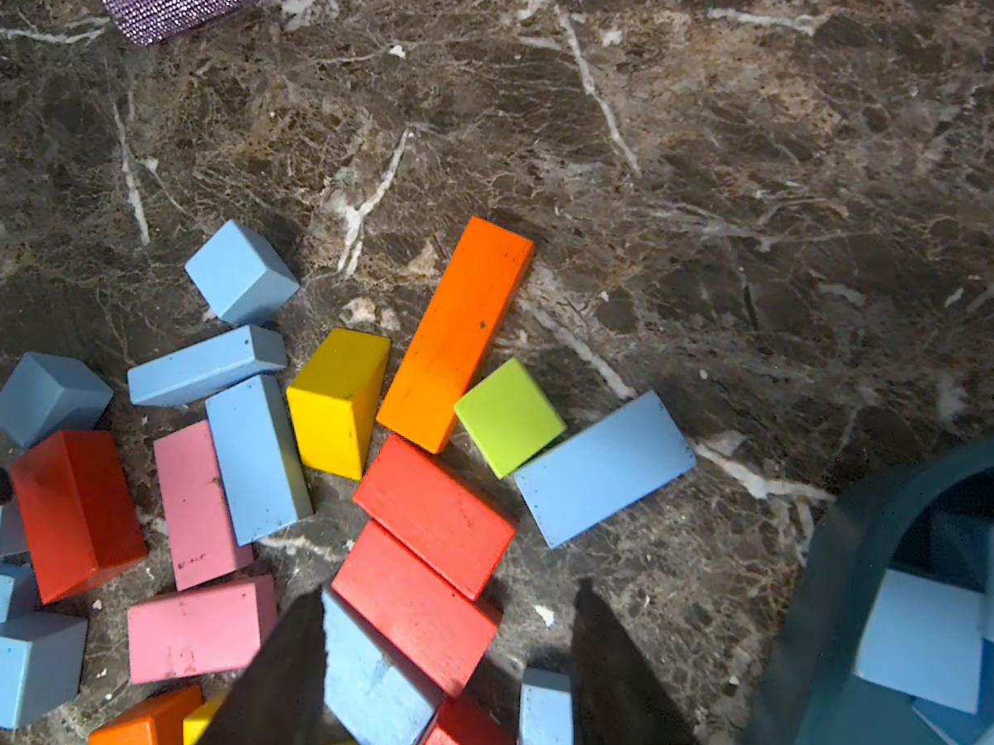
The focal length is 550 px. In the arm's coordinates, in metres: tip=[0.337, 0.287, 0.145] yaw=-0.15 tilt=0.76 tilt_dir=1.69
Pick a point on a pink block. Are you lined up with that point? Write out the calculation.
Pink block: pixel (205, 554)
Where the gripper would land, going straight down: (523, 533)
Error right in the image ≈ -0.129 m
Error up in the image ≈ -0.011 m
Image right, in the arm's axes = (cos(yaw), sin(yaw)) = (cos(-0.15), sin(-0.15)) = (0.989, -0.149)
Image up, in the arm's axes = (-sin(yaw), cos(yaw)) = (0.149, 0.989)
Move = error right * image right + error up * image up = -0.129 * (0.989, -0.149) + (-0.011) * (0.149, 0.989) = (-0.129, 0.008) m
Goal = tip + move = (0.337, 0.287) + (-0.129, 0.008) = (0.208, 0.295) m
Length of the move = sqrt((-0.129)^2 + 0.008^2) = 0.129 m
Lined up (within 0.02 m)? 0.129 >= 0.02, so no
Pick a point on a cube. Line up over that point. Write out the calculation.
Cube: pixel (238, 272)
Where the gripper would land, going straight down: (523, 533)
Error right in the image ≈ -0.114 m
Error up in the image ≈ 0.096 m
Image right, in the arm's axes = (cos(yaw), sin(yaw)) = (cos(-0.15), sin(-0.15)) = (0.989, -0.149)
Image up, in the arm's axes = (-sin(yaw), cos(yaw)) = (0.149, 0.989)
Move = error right * image right + error up * image up = -0.114 * (0.989, -0.149) + 0.096 * (0.149, 0.989) = (-0.098, 0.112) m
Goal = tip + move = (0.337, 0.287) + (-0.098, 0.112) = (0.239, 0.399) m
Length of the move = sqrt((-0.098)^2 + 0.112^2) = 0.149 m
Lined up before moving (within 0.02 m)? 0.149 >= 0.02, so no
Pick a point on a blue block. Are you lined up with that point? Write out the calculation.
Blue block: pixel (625, 456)
Where the gripper would land, going straight down: (523, 533)
Error right in the image ≈ 0.039 m
Error up in the image ≈ 0.027 m
Image right, in the arm's axes = (cos(yaw), sin(yaw)) = (cos(-0.15), sin(-0.15)) = (0.989, -0.149)
Image up, in the arm's axes = (-sin(yaw), cos(yaw)) = (0.149, 0.989)
Move = error right * image right + error up * image up = 0.039 * (0.989, -0.149) + 0.027 * (0.149, 0.989) = (0.043, 0.021) m
Goal = tip + move = (0.337, 0.287) + (0.043, 0.021) = (0.380, 0.308) m
Length of the move = sqrt(0.043^2 + 0.021^2) = 0.048 m
Lined up (within 0.02 m)? 0.048 >= 0.02, so no
